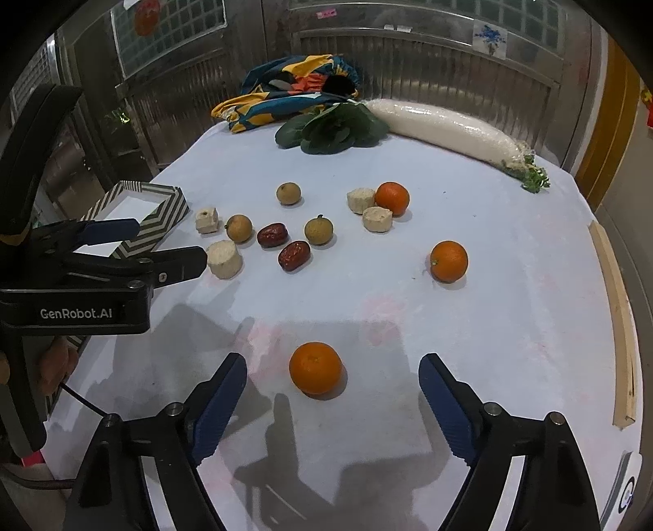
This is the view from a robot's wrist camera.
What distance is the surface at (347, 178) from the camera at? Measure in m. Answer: Close to 0.283 metres.
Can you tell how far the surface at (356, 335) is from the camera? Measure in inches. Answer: Its depth is about 6.8 inches.
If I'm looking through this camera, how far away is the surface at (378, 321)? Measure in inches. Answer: It's roughly 7.0 inches from the lens.
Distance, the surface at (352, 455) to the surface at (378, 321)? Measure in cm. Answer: I'd say 9.4 centimetres.
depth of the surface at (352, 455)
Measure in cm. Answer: About 12.8 centimetres.
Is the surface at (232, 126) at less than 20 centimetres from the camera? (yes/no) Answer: No
